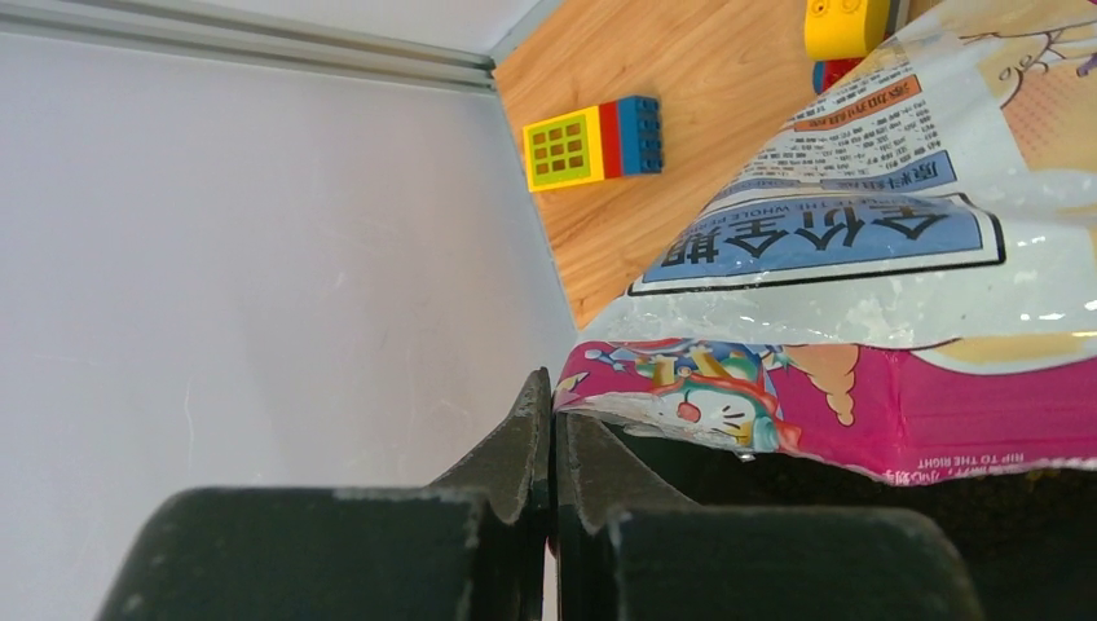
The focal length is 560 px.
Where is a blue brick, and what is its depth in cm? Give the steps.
Location: (638, 109)
Edge pixels: (637, 95), (643, 173)
Apparent size = sqrt((643 - 637)**2 + (173 - 95)**2) = 78 px
Real size ~ 6.3 cm
Depth = focal length * real size / apparent size = 560 * 6.3 / 78 = 45.2 cm
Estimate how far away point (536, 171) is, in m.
0.546
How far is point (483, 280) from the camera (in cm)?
58.2
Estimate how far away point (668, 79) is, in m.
0.468
